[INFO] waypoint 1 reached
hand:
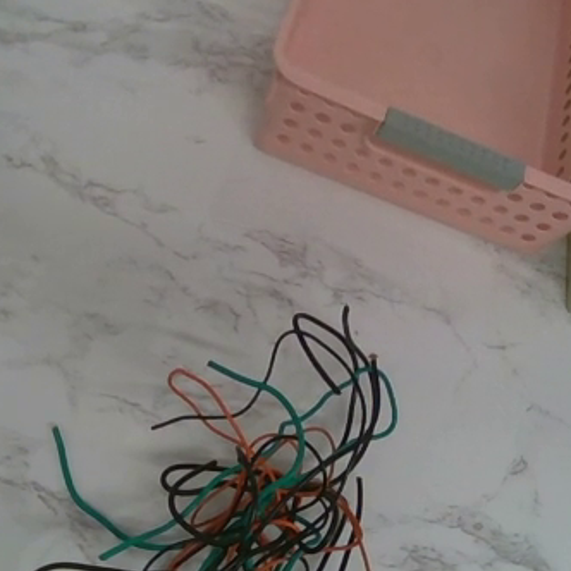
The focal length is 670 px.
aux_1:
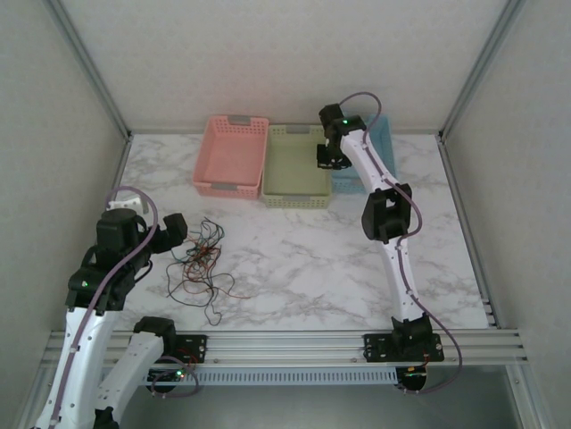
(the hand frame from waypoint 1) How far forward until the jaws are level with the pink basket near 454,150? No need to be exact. 27 cm
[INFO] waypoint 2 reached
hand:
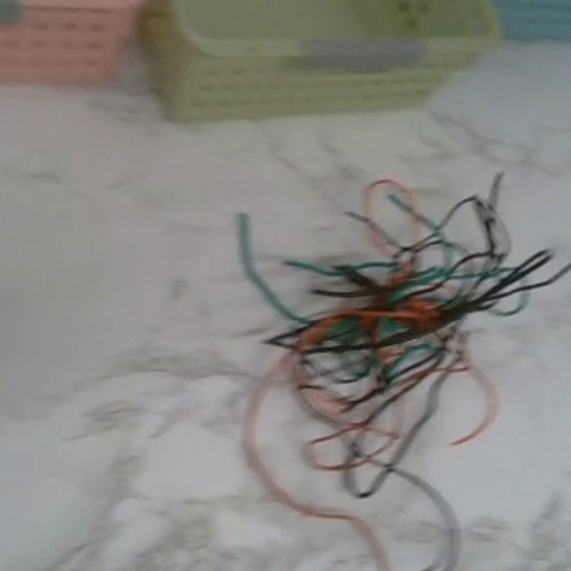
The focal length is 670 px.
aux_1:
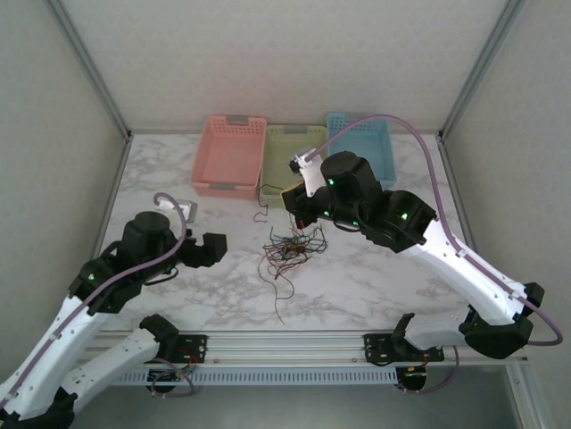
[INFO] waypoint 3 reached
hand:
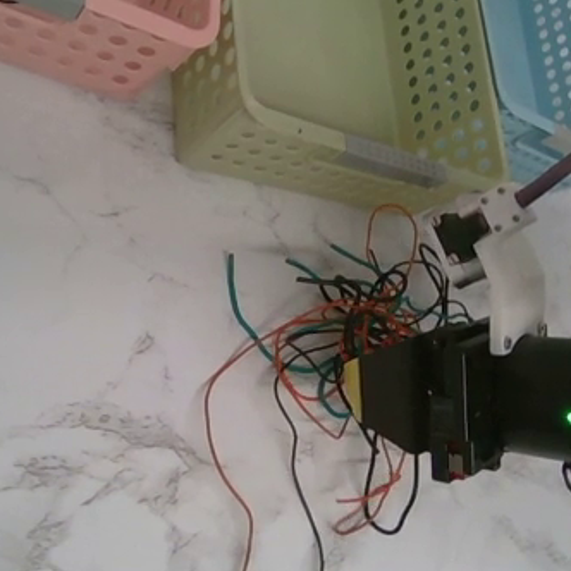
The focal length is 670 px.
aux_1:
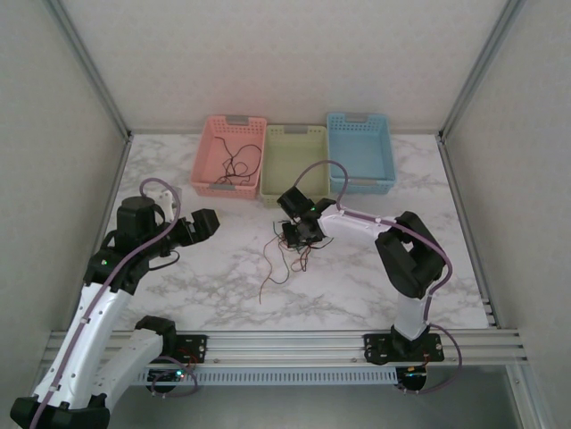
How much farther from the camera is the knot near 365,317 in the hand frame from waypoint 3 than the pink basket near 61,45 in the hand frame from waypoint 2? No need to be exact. 6 cm
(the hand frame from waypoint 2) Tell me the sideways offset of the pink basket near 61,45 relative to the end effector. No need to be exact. 12 cm to the left
